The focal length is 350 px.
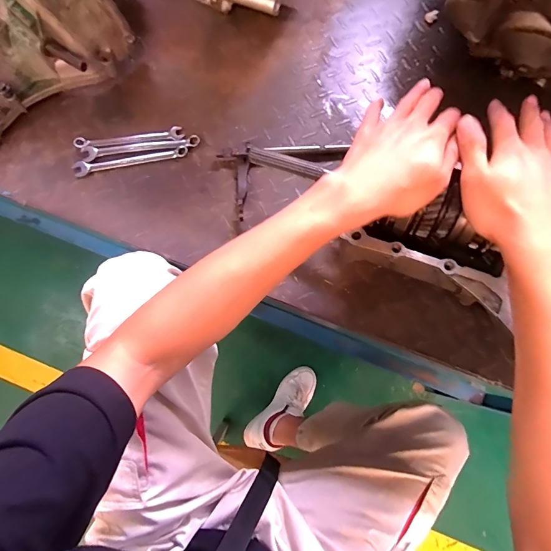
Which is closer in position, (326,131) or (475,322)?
(475,322)

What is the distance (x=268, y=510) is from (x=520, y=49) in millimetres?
703

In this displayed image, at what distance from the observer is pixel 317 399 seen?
109.0 centimetres

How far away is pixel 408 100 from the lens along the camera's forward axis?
0.352 meters

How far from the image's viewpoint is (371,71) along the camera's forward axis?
1.774 ft

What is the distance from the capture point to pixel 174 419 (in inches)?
16.98

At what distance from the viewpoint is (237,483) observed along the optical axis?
0.513 m

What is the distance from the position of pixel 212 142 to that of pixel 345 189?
0.946ft

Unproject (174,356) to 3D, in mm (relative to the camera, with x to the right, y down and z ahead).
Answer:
(-92, 74, 317)

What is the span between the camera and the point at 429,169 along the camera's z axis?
30.3 centimetres

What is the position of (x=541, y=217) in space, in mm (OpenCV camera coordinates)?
(216, -47, 281)

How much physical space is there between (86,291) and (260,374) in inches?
32.00

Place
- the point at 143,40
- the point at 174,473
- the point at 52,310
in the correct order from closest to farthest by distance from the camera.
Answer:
1. the point at 174,473
2. the point at 143,40
3. the point at 52,310

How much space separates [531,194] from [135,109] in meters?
0.530

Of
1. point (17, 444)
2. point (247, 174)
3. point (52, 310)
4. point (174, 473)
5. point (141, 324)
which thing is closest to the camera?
point (17, 444)

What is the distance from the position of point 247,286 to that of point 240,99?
358 mm

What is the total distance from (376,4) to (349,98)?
0.191 m

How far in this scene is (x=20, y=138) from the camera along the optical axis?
0.516m

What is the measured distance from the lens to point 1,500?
21.7 cm

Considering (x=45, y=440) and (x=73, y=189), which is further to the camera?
(x=73, y=189)

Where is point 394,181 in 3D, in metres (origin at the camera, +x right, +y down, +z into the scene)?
(0.103, -0.082, 0.301)

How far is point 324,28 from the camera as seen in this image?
562 millimetres
